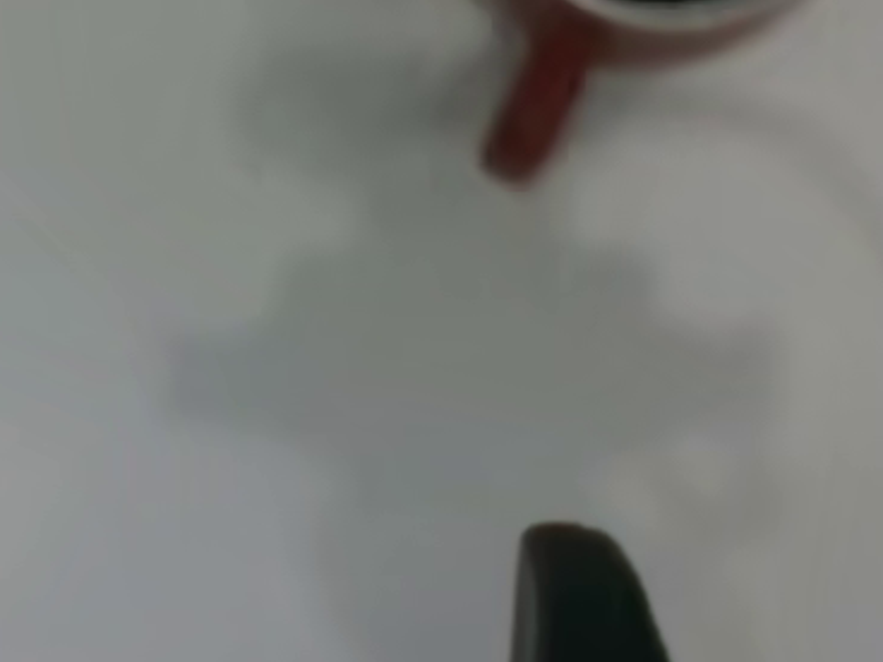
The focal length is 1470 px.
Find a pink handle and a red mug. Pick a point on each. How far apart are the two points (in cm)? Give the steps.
Pink handle: at (541, 99), depth ≈ 34.2 cm
Red mug: at (579, 27), depth ≈ 32.9 cm
Offset in the image plane ≈ 1.6 cm
Depth offset = 34.2 - 32.9 = 1.3 cm
Distance = √(offset in the image plane² + depth offset²) = √(1.6² + 1.3²) = 2.1 cm
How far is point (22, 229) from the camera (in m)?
0.432
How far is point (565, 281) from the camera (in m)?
0.407
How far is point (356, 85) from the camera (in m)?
0.411
